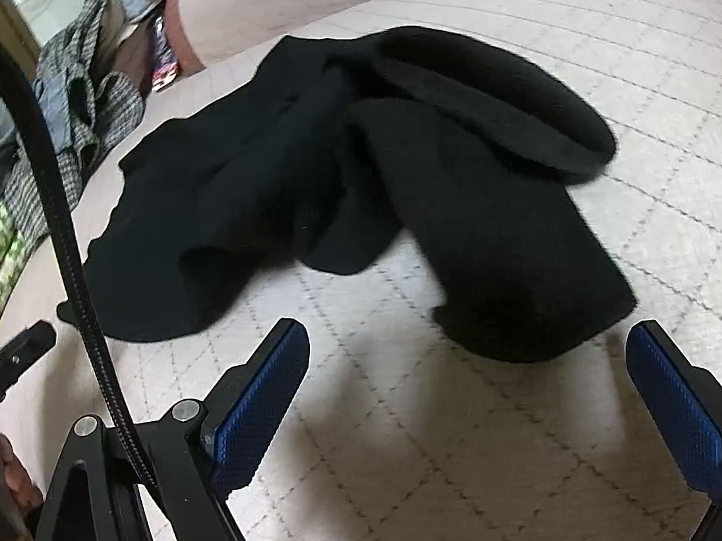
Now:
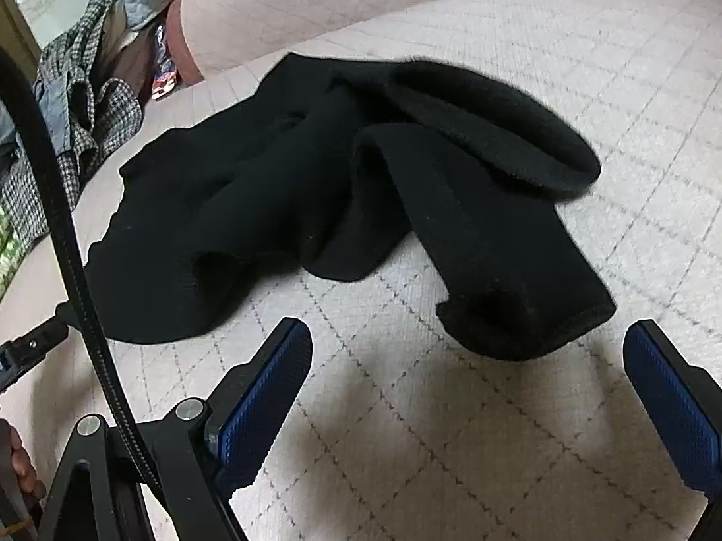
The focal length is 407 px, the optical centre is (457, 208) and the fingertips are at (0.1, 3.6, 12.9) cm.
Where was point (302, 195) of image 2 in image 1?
[296, 182]
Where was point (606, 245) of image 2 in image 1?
[625, 231]
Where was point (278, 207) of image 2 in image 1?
[271, 194]
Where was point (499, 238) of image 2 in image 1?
[509, 225]
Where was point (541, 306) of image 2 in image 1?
[551, 302]
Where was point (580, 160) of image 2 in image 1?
[594, 138]
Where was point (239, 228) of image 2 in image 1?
[234, 219]
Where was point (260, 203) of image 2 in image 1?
[251, 190]
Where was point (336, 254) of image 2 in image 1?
[332, 244]
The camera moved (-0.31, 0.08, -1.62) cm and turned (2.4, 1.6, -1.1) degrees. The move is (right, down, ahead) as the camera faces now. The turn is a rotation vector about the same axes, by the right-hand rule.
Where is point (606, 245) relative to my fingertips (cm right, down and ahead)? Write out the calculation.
In image 1: (625, 231)
Lens distortion: small
With the camera's turn undone = (625, 231) rotated by (-2.4, -1.6, 1.1) degrees = (612, 251)
Parallax in x = 612 − 606 = 6 px, too small to triangulate
Depth ≈ 17.2 cm
Right of the camera ≈ 6.6 cm
Down from the camera ≈ 1.7 cm
From the fingertips = (right, down, depth) − fingertips = (6.6, 1.7, 17.2) − (0.1, 3.6, 12.9) = (6.5, -1.9, 4.3) cm
Is that point where the fingertips would close? no
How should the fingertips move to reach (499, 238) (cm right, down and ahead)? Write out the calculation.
In image 1: (509, 225)
Lens distortion: small
With the camera's turn undone = (509, 225) rotated by (-2.4, -1.6, 1.1) degrees = (497, 243)
Parallax in y = 243 − 238 = 5 px, too small to triangulate
Depth ≈ 15.5 cm
Right of the camera = (x − centre x) × depth ÷ focal length = (499 − 457) × 15.5 ÷ 407 = 1.6 cm
Down from the camera = (y − centre y) × depth ÷ focal length = (238 − 208) × 15.5 ÷ 407 = 1.1 cm
From the fingertips = (right, down, depth) − fingertips = (1.6, 1.1, 15.5) − (0.1, 3.6, 12.9) = (1.5, -2.5, 2.6) cm
Is that point where the fingertips would close? no
